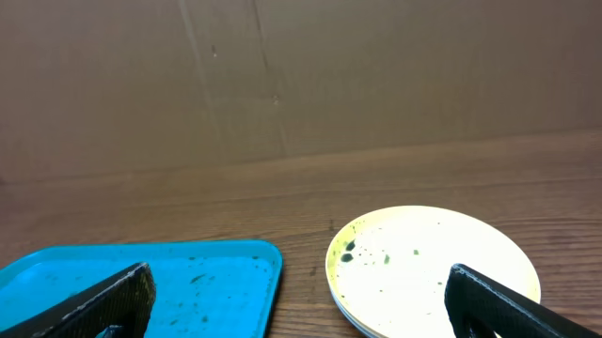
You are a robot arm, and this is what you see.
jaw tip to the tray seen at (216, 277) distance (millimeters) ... 299
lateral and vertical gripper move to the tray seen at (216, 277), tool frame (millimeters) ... left 98, down 197
